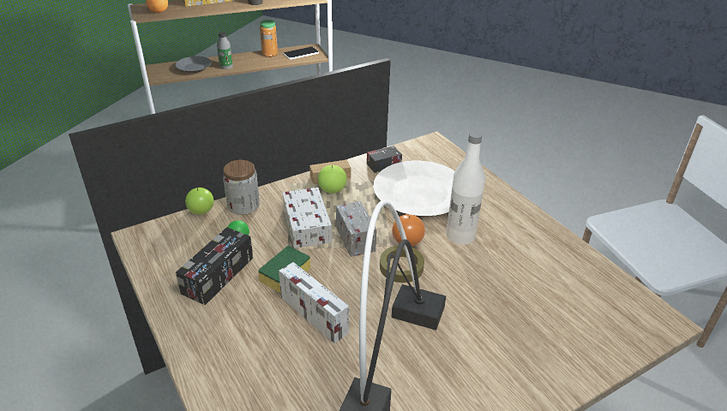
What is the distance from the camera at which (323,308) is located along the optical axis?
126.7 centimetres

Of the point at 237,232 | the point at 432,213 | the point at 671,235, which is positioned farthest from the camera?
the point at 671,235

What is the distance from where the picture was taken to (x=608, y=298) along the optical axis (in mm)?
1418

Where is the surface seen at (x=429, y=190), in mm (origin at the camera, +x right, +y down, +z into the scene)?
(185, -42, 1737)

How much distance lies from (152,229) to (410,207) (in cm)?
68.0

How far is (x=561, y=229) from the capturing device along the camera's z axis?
1.617 metres

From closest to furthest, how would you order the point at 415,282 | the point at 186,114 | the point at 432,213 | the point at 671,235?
the point at 415,282 < the point at 432,213 < the point at 186,114 < the point at 671,235

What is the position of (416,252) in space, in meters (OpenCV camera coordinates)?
(0.129, 0.114, 1.498)

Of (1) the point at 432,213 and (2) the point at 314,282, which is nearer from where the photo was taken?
(2) the point at 314,282

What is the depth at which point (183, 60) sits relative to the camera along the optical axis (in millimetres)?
2658

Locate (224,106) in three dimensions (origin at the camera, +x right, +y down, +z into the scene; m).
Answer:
(-0.431, -0.306, 1.901)

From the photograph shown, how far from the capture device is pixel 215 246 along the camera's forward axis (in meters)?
1.432

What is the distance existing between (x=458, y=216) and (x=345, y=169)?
39.9cm

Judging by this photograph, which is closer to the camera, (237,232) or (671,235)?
(237,232)

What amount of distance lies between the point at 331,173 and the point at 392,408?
27.83 inches

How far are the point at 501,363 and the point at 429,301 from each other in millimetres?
198

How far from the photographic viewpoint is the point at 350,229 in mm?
1486

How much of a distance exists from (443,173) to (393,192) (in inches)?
6.71

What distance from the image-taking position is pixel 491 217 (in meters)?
1.649

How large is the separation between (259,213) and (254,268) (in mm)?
214

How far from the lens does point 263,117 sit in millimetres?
1998

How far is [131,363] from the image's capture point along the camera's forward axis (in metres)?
2.381

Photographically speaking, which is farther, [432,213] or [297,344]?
[432,213]
